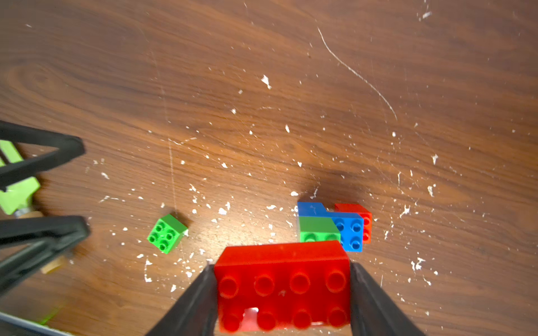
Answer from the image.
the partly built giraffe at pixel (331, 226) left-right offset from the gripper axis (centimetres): right: 4.4
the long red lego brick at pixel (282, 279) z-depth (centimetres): 8.1
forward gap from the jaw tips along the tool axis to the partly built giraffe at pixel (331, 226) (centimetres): 5.9
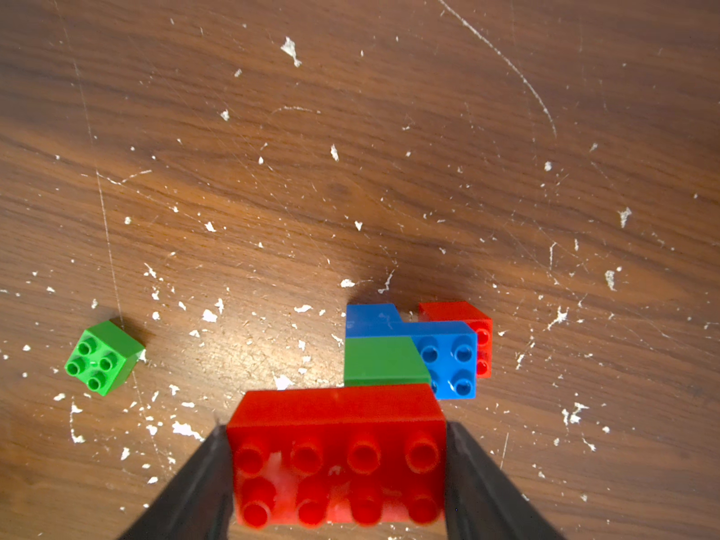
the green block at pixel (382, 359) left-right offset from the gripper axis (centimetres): right: 2.1
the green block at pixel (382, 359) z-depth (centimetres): 12.1
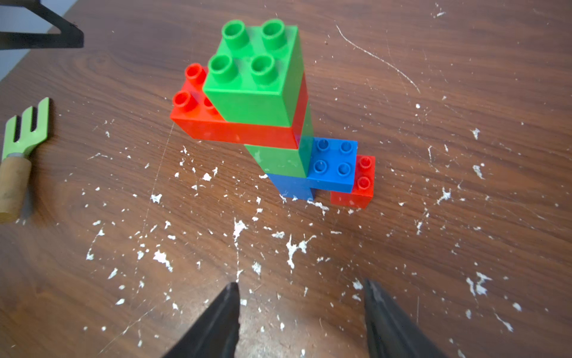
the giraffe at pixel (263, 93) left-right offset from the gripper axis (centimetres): left: 1.2
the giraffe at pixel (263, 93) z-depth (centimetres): 7.2
